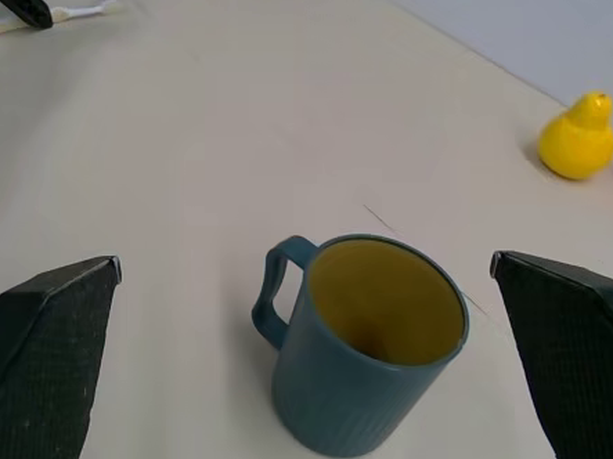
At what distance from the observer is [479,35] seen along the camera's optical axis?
0.756 meters

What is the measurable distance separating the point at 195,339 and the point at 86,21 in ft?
1.388

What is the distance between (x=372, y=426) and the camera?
261 mm

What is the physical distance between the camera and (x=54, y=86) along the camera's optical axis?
472mm

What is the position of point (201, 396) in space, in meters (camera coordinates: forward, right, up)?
(0.290, -0.056, -0.088)

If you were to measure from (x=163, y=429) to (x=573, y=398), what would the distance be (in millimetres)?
234

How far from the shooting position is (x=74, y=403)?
0.259 ft

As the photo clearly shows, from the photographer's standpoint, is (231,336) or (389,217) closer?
(231,336)

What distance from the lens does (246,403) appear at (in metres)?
0.293

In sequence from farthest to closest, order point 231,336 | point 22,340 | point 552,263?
point 231,336 → point 552,263 → point 22,340

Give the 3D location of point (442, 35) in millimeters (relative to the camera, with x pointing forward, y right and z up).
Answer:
(780, 191, 276)

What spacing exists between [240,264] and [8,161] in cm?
18.8

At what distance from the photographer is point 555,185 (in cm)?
53.8

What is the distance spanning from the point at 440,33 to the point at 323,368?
66.4 centimetres

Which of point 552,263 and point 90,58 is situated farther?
point 90,58

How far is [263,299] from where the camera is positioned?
30.7 centimetres

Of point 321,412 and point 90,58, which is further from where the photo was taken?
point 90,58

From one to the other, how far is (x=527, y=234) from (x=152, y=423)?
341mm

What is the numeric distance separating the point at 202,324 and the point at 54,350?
254 mm

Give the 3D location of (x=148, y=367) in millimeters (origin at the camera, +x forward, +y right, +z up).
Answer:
(295, -86, -75)

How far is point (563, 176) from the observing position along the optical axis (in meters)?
0.551

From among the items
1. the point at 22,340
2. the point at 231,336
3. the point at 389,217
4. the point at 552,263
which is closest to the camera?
the point at 22,340

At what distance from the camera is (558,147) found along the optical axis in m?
0.542
